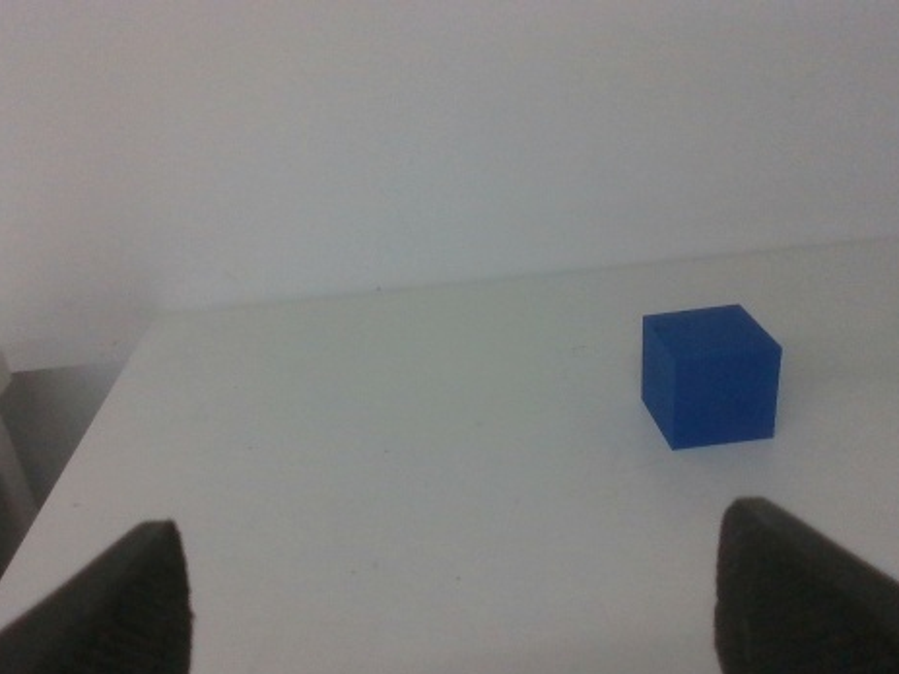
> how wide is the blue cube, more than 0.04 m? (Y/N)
Y
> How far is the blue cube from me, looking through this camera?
~0.421 m
